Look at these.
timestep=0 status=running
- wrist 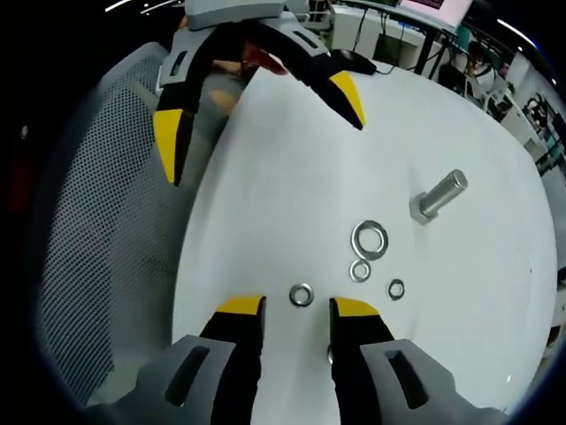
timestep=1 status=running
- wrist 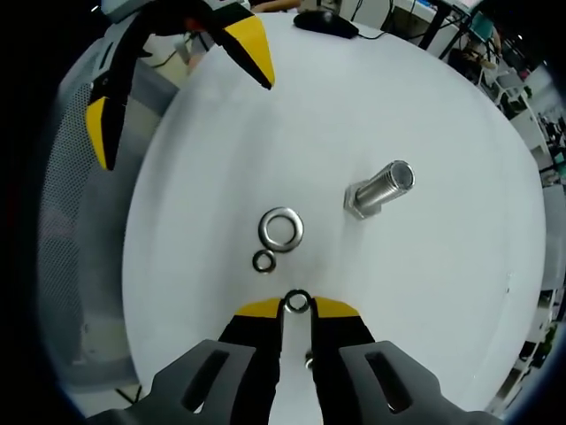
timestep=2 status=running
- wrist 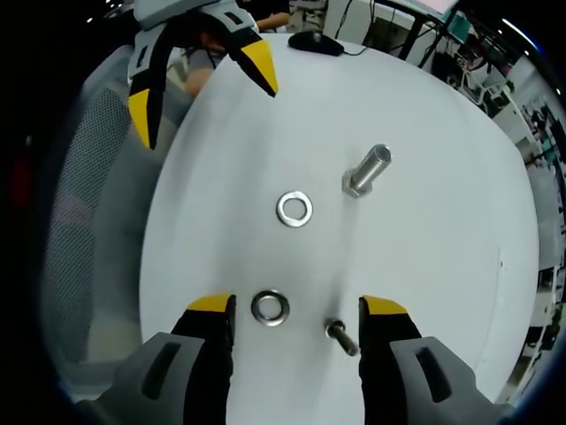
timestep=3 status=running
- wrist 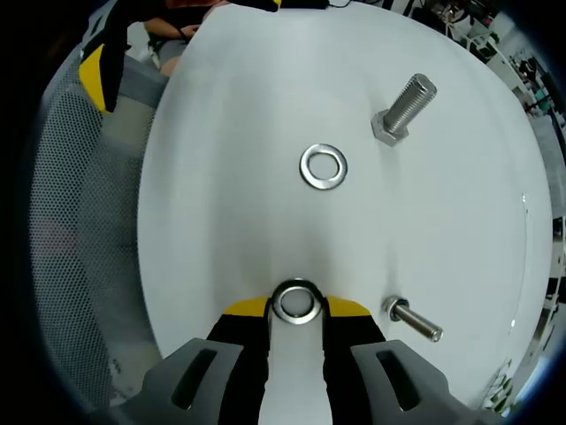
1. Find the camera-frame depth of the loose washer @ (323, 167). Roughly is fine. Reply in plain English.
Looks like 0.13 metres.
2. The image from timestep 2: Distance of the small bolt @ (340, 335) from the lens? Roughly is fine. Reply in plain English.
0.13 metres from the camera.
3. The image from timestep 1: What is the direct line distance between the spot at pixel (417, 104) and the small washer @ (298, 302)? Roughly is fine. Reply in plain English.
Approximately 0.27 metres.
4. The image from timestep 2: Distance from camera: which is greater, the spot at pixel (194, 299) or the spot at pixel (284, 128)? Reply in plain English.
The spot at pixel (284, 128) is the more distant one.
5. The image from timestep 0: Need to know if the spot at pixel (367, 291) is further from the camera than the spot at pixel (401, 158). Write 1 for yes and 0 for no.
0
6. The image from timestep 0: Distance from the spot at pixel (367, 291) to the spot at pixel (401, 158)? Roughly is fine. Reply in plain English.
My estimate is 0.15 metres.
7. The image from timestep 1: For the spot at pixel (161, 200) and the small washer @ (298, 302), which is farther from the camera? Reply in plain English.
Probably the spot at pixel (161, 200).
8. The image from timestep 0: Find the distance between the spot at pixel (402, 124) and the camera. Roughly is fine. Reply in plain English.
Depth: 0.21 metres.
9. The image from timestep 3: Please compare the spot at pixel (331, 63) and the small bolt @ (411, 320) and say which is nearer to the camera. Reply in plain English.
The closer one is the small bolt @ (411, 320).
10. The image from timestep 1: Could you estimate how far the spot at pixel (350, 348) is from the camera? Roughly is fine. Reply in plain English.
I'd say 0.05 metres.
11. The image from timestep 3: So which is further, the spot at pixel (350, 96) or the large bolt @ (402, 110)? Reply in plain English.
That would be the spot at pixel (350, 96).
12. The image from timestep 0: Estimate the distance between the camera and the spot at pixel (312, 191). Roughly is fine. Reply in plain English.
I'd say 0.17 metres.
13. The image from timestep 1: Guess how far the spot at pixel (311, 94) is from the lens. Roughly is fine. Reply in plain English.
That's 0.17 metres.
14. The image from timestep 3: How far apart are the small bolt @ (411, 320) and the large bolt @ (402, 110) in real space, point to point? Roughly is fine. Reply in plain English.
Around 0.14 metres, point to point.
